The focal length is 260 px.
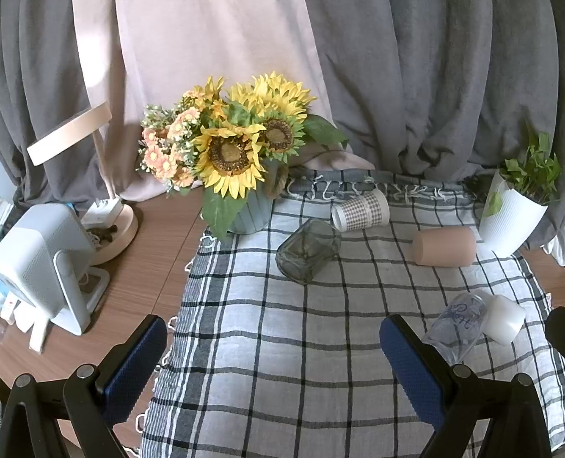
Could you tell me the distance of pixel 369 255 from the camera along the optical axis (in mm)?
429

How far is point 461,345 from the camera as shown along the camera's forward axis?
234mm

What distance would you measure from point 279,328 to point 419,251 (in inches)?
10.16

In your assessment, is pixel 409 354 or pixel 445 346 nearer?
pixel 409 354

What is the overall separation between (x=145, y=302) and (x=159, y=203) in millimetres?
289

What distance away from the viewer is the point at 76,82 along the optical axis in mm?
413

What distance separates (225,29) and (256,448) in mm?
636

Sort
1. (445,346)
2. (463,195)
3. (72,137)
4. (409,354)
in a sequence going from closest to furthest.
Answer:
(409,354)
(445,346)
(72,137)
(463,195)

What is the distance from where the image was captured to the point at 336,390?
10.52 inches

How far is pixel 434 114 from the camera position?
0.444m

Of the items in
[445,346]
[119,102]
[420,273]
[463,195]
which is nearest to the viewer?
[445,346]

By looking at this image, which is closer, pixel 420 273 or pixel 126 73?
pixel 420 273

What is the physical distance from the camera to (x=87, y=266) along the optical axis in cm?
34.1

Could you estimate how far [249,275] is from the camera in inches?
16.03

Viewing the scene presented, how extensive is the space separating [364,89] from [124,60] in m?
0.489

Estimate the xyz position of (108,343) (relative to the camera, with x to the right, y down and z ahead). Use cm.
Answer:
(-27.3, 17.7, 31.2)

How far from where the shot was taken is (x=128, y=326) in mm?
339

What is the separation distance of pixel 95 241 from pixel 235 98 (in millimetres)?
374

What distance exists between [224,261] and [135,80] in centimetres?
41.1

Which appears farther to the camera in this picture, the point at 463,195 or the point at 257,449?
the point at 463,195

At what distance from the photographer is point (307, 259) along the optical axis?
410 mm

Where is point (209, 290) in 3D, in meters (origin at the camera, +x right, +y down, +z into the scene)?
(-0.113, 0.095, 0.385)

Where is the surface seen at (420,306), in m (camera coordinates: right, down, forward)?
(0.213, 0.117, 0.347)
